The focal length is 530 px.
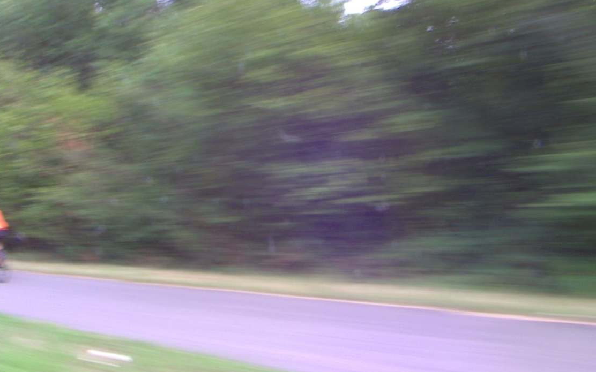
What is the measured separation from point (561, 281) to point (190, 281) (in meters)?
6.46

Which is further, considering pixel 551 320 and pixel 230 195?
pixel 230 195

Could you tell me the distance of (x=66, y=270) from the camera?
496 inches

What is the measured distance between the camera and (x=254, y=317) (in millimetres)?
7231

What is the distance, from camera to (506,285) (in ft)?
24.5

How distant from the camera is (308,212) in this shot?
9.81 m

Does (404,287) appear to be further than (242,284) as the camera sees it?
No

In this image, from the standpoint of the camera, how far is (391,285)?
8357 mm

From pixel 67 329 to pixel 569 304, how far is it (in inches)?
260

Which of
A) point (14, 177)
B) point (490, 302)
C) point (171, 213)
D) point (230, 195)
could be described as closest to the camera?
point (490, 302)

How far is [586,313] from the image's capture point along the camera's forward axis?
598cm

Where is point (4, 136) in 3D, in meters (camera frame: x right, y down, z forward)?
(-7.93, -1.26, 15.10)

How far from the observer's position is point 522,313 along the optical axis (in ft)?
20.6

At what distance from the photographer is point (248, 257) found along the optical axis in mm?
11274

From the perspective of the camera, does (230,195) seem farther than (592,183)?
Yes

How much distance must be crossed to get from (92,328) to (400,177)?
17.6ft

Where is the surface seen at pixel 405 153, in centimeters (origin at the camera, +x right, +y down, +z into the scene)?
(222, -63, 1069)

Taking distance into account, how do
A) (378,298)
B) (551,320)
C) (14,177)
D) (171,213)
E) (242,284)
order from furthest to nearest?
1. (14,177)
2. (171,213)
3. (242,284)
4. (378,298)
5. (551,320)

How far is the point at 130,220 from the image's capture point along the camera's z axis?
13339mm

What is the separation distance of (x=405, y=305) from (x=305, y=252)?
334 cm

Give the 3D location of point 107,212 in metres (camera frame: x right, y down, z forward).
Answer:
(-4.45, 0.61, 12.75)

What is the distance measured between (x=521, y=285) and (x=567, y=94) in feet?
11.2

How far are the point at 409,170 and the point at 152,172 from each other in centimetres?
694
